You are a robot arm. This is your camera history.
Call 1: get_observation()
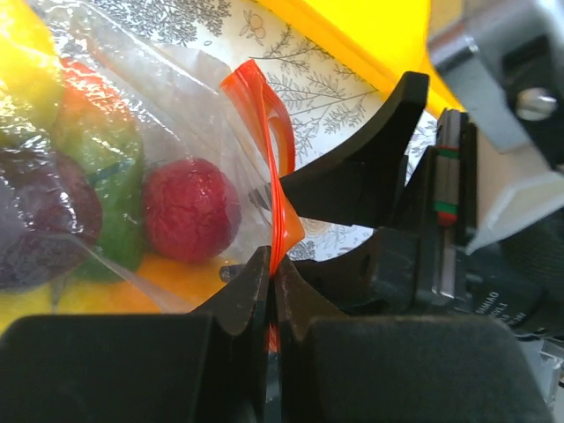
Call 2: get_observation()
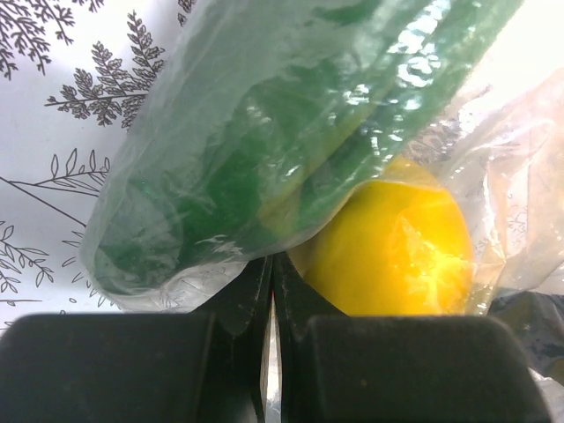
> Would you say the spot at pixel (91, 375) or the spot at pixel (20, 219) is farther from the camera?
The spot at pixel (20, 219)
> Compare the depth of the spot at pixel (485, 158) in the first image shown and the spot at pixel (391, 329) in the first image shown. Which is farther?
The spot at pixel (485, 158) in the first image shown
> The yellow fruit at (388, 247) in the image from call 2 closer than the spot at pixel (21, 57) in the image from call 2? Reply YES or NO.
NO
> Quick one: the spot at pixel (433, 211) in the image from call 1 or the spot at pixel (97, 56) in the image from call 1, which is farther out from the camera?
The spot at pixel (97, 56) in the image from call 1
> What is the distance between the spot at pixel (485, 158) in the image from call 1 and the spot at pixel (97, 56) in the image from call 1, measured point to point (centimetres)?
21.3 cm
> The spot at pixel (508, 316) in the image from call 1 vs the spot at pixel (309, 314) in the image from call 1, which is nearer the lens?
The spot at pixel (309, 314) in the image from call 1
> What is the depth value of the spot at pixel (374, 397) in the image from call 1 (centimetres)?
2.9 cm
